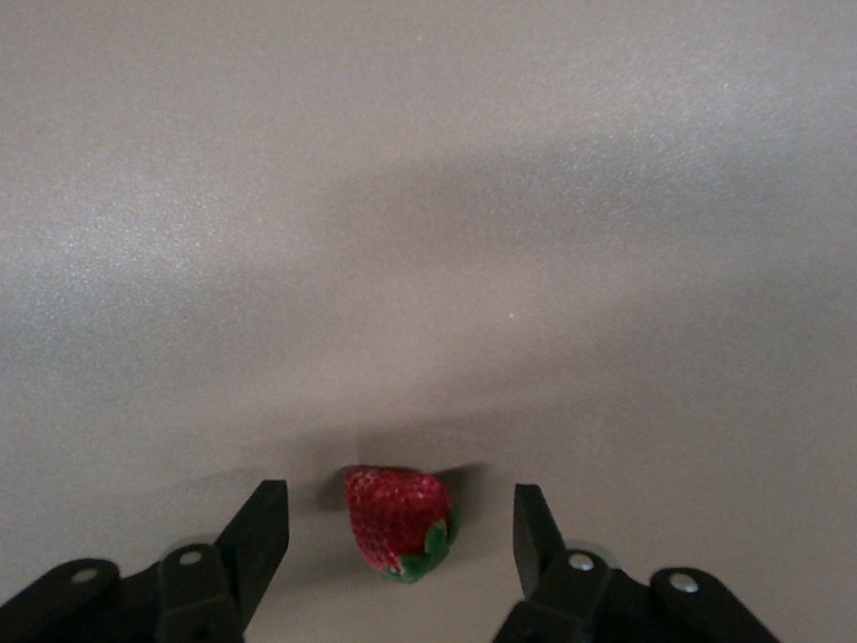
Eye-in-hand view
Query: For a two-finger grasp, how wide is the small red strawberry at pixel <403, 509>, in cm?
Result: 3.3cm.
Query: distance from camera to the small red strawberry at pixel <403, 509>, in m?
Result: 0.152m.
